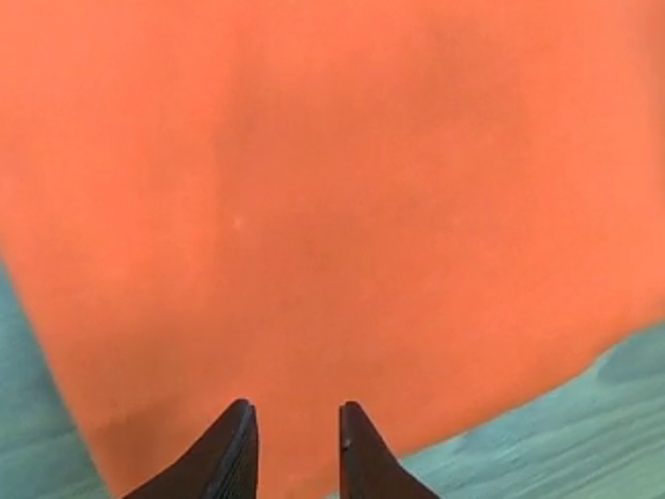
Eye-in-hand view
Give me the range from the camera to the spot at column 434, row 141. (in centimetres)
roughly 20.0cm
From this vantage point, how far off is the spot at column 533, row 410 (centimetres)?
roughly 21.6cm
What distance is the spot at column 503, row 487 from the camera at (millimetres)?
roughly 215mm
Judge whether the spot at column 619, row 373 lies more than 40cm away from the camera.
no
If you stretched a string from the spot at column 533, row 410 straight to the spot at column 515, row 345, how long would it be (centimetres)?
roughly 2.1cm
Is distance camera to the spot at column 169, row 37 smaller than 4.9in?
no
